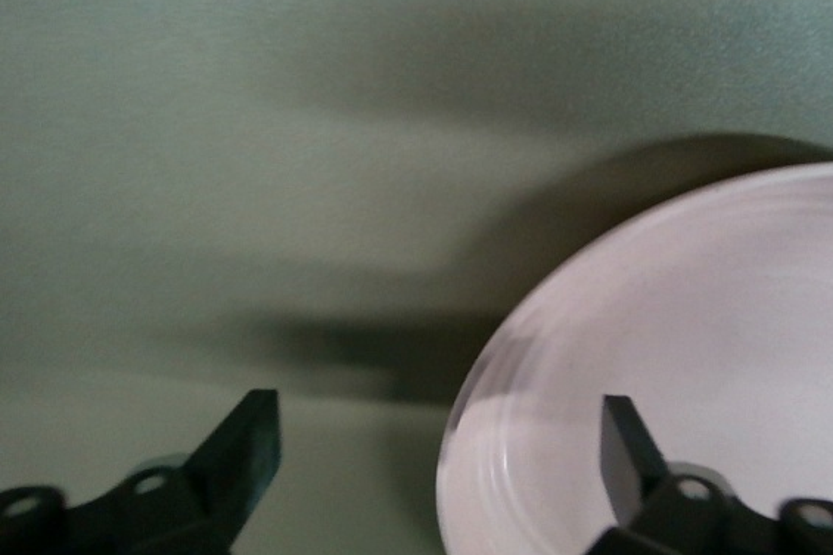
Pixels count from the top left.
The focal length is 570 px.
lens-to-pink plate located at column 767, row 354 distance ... 18.0 centimetres
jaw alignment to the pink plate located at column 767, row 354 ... 10.3 centimetres to the right, 1.5 centimetres up
